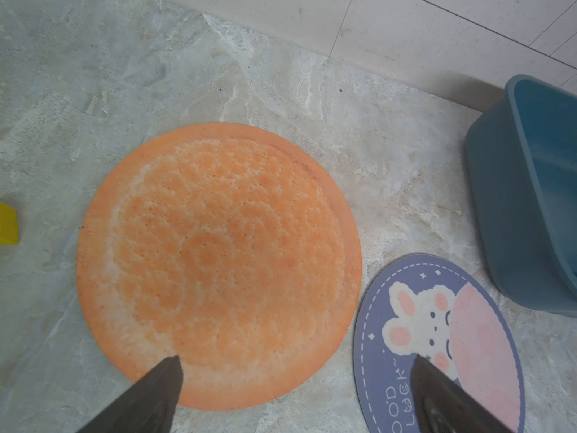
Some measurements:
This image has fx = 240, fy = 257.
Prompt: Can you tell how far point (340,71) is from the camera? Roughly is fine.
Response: 29 cm.

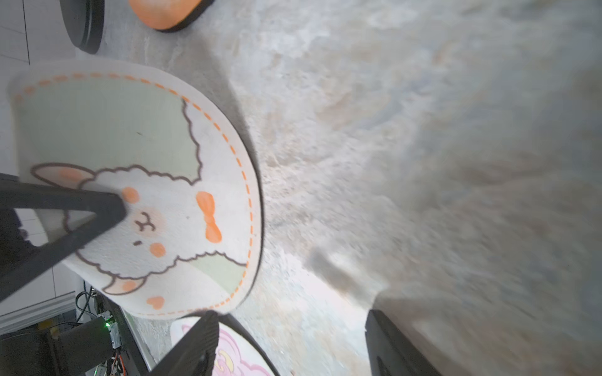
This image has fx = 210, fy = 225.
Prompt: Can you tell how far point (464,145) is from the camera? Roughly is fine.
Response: 7 cm.

